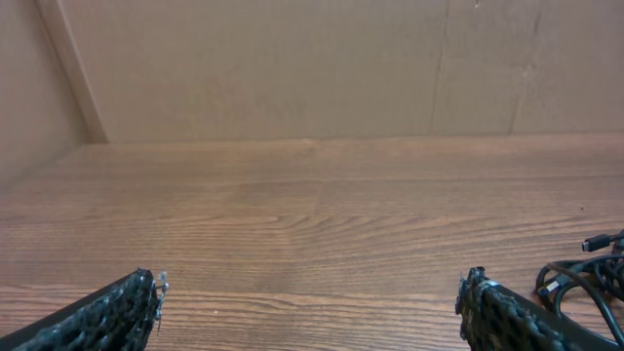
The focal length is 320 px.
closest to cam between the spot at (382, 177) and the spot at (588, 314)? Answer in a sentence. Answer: Depth-wise, of the spot at (382, 177) and the spot at (588, 314), the nearer is the spot at (588, 314).
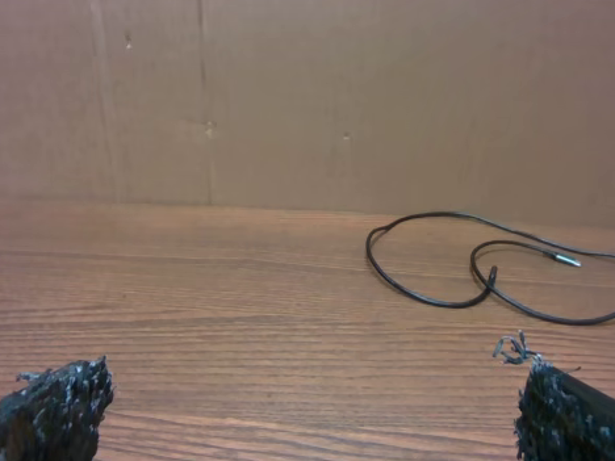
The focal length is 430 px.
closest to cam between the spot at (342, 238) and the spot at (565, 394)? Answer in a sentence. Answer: Depth-wise, of the spot at (342, 238) and the spot at (565, 394), the nearer is the spot at (565, 394).
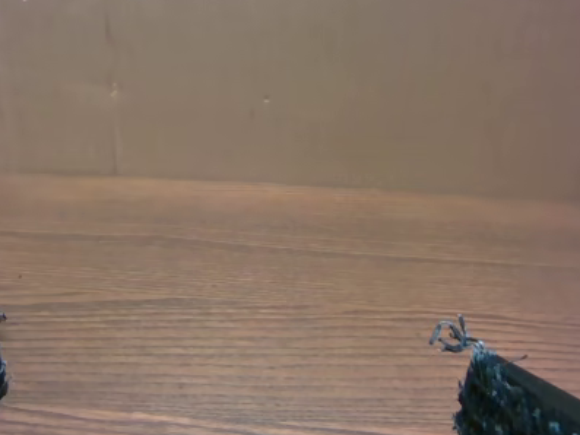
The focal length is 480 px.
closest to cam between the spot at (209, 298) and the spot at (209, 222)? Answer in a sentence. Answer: Depth-wise, of the spot at (209, 298) and the spot at (209, 222), the nearer is the spot at (209, 298).
